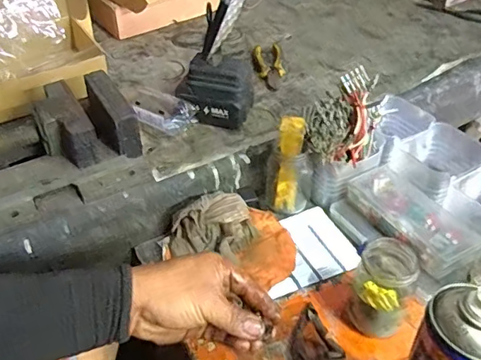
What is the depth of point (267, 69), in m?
0.884
